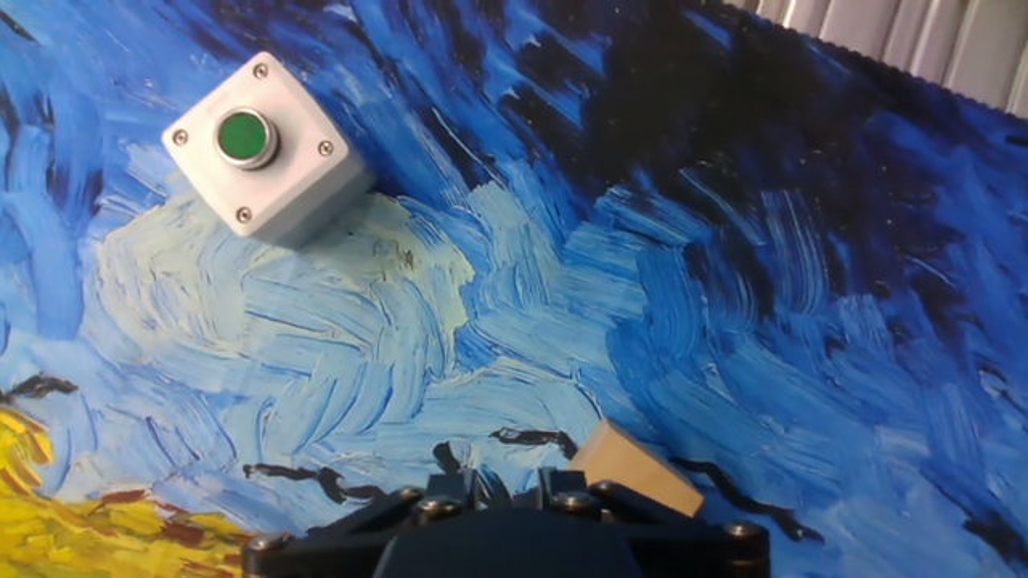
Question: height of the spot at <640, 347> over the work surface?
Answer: 0 mm.

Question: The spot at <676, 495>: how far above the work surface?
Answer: 57 mm.

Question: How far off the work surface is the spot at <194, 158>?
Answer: 72 mm.

